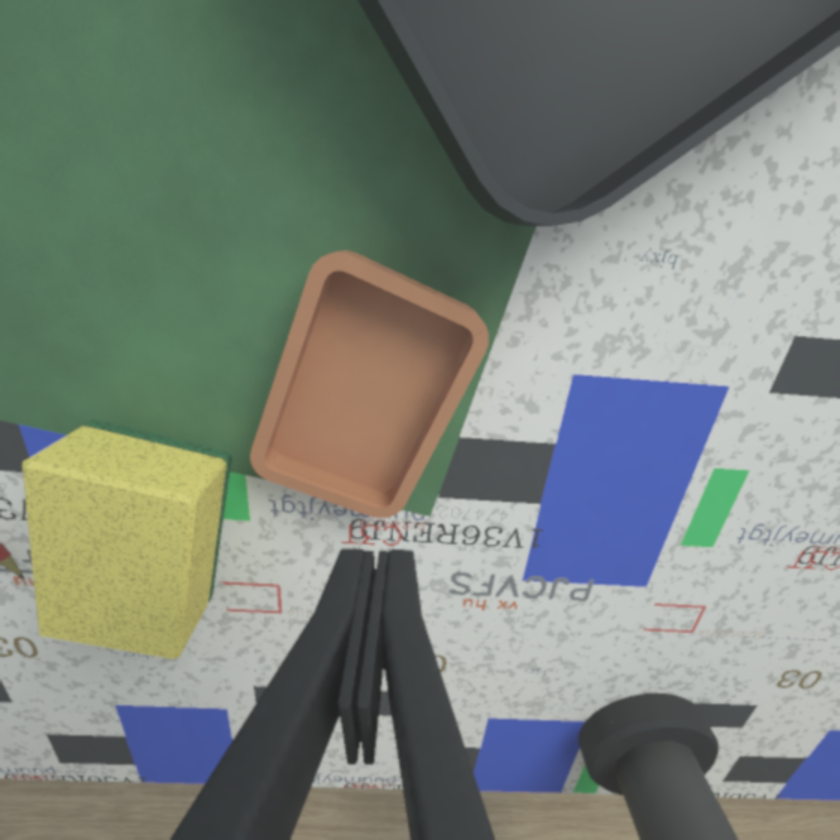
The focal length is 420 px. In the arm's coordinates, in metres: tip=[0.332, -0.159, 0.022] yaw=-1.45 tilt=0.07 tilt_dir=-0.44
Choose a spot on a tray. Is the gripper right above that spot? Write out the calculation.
Tray: pixel (365, 384)
Where the gripper would land: (395, 399)
Offset right in the image ≈ -0.013 m
Offset up in the image ≈ 0.008 m
Image right, in the arm's axes = (cos(yaw), sin(yaw)) = (cos(-1.45), sin(-1.45)) = (0.121, -0.993)
Image up, in the arm's axes = (-sin(yaw), cos(yaw)) = (0.993, 0.121)
Move = offset right * image right + offset up * image up = -0.013 * (0.121, -0.993) + 0.008 * (0.993, 0.121) = (0.006, 0.014) m
Goal = tip + move = (0.332, -0.159) + (0.006, 0.014) = (0.338, -0.145) m
Distance to move = sqrt(0.006^2 + 0.014^2) = 0.015 m
Lined up (within 0.02 m)? 0.015 < 0.02, so yes
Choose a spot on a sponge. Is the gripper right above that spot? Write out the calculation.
Sponge: pixel (125, 537)
Where the gripper would land: (395, 399)
Offset right in the image ≈ -0.112 m
Offset up in the image ≈ -0.047 m
Image right, in the arm's axes = (cos(yaw), sin(yaw)) = (cos(-1.45), sin(-1.45)) = (0.121, -0.993)
Image up, in the arm's axes = (-sin(yaw), cos(yaw)) = (0.993, 0.121)
Move = offset right * image right + offset up * image up = -0.112 * (0.121, -0.993) + (-0.047) * (0.993, 0.121) = (-0.060, 0.106) m
Goal = tip + move = (0.332, -0.159) + (-0.060, 0.106) = (0.272, -0.053) m
Distance to move = sqrt((-0.060)^2 + 0.106^2) = 0.122 m
Lined up (within 0.02 m)? 0.122 >= 0.02, so no
